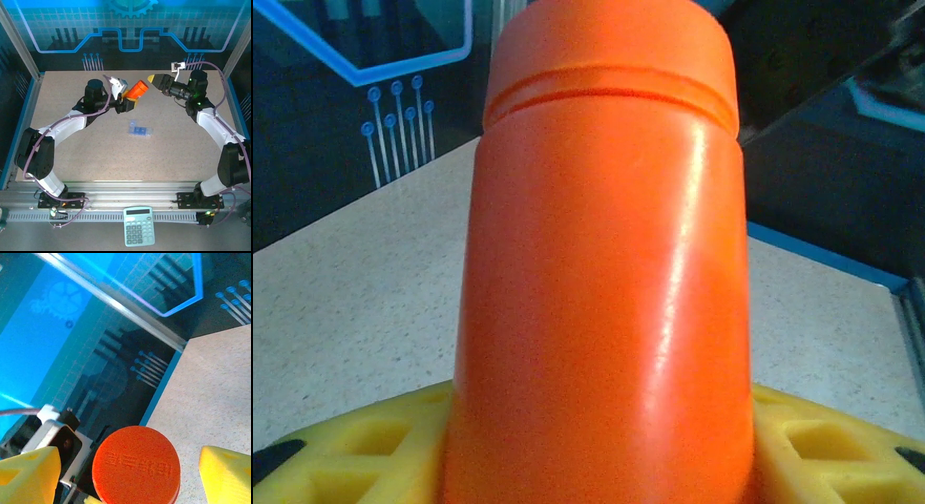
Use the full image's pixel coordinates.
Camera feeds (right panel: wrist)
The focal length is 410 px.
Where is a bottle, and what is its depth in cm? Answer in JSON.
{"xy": [600, 262], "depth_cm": 5.5}
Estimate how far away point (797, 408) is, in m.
0.070
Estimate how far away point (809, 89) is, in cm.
14.0
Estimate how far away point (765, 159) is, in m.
0.619
